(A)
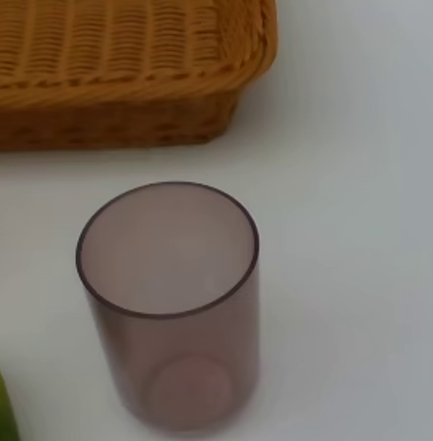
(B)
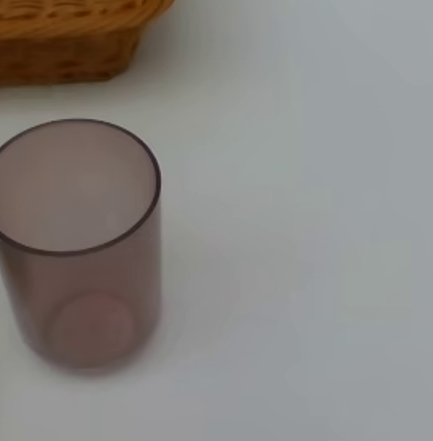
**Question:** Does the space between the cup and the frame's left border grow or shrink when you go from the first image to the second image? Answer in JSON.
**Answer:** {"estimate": "shrink"}

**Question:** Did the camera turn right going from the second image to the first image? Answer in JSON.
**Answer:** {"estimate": "no"}

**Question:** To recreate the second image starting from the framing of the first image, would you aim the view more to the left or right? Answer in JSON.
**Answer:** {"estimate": "right"}

